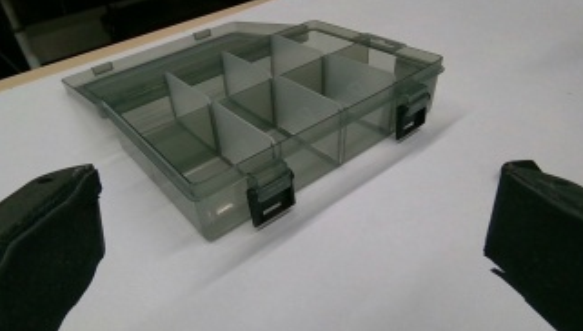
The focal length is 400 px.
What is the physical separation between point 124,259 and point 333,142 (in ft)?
0.43

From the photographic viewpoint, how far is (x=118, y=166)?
26.1cm

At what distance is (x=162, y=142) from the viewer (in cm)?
23.2

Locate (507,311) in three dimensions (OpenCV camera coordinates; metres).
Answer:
(0.090, 0.061, 0.167)

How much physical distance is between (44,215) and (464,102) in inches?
11.83

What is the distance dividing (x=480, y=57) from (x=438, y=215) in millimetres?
220

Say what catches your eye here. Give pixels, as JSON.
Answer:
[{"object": "box", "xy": [264, 128]}]

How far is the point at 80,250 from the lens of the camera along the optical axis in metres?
0.08

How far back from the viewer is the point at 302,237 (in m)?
0.20

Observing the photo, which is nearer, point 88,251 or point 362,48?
point 88,251

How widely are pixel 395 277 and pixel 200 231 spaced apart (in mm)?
99

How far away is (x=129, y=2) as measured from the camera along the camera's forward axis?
1.44 m

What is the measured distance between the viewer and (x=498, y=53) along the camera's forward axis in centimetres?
37.3

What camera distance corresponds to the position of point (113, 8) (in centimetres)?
137.5

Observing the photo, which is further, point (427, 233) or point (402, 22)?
point (402, 22)

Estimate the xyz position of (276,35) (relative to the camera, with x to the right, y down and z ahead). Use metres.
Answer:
(-0.012, -0.104, 0.319)

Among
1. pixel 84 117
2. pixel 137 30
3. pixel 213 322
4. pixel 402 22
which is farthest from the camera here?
pixel 137 30

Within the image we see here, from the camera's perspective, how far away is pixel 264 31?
41.6 cm
